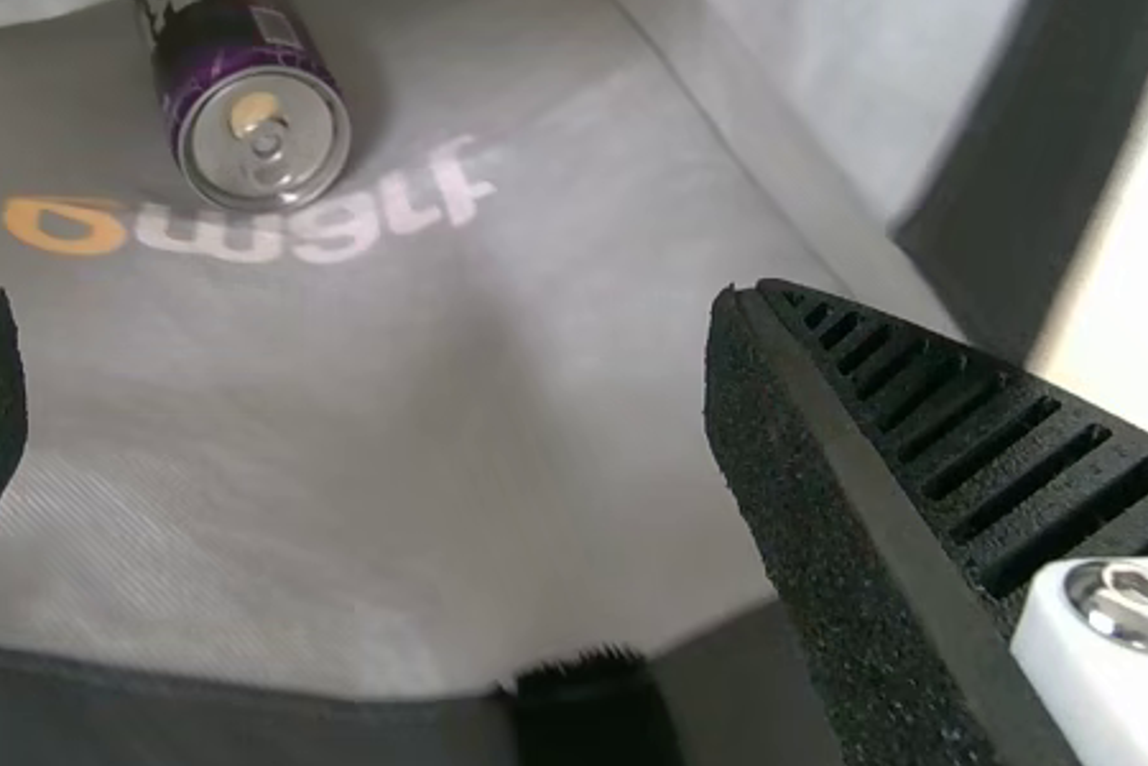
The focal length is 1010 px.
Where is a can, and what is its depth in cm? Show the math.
Position in the image: (258, 123)
Endpoints: (163, 111), (327, 71)
Apparent size = sqrt((327 - 163)^2 + (111 - 71)^2) = 169 px
Actual size ≈ 5.2 cm
Depth = focal length * actual size / apparent size = 1010 * 5.2 / 169 = 31.1 cm
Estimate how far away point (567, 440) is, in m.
0.220
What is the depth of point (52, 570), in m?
0.173
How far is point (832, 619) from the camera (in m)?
0.082
